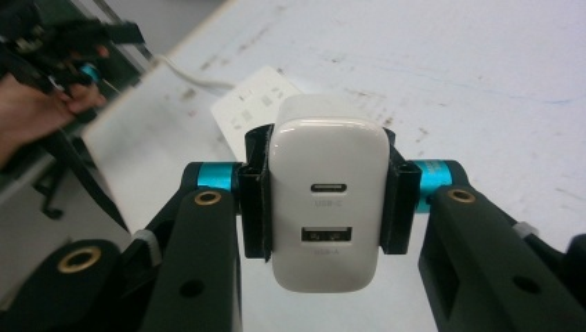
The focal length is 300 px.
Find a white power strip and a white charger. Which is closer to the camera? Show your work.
White power strip: at (245, 111), depth ≈ 31.4 cm
White charger: at (328, 148), depth ≈ 8.2 cm
Compare the depths: 8.2 < 31.4
Answer: white charger
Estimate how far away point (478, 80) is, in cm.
24.9
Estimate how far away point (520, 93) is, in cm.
22.7
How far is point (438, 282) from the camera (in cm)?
7.2
